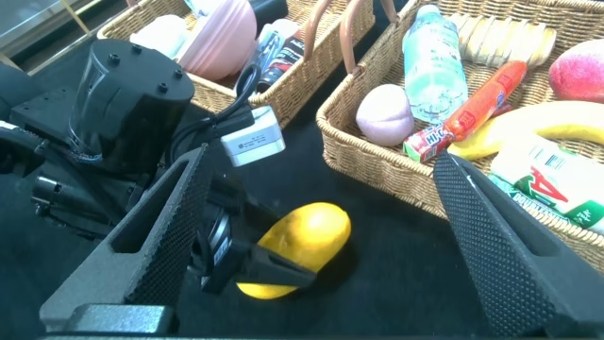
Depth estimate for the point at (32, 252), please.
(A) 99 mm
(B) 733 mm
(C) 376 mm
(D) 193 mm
C
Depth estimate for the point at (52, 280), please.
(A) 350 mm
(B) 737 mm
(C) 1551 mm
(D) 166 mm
A
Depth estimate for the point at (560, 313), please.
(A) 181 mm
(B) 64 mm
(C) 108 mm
B
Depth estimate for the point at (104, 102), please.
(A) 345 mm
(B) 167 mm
B
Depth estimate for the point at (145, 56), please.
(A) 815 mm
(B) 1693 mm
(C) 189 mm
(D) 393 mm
C
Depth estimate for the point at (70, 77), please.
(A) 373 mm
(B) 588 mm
B
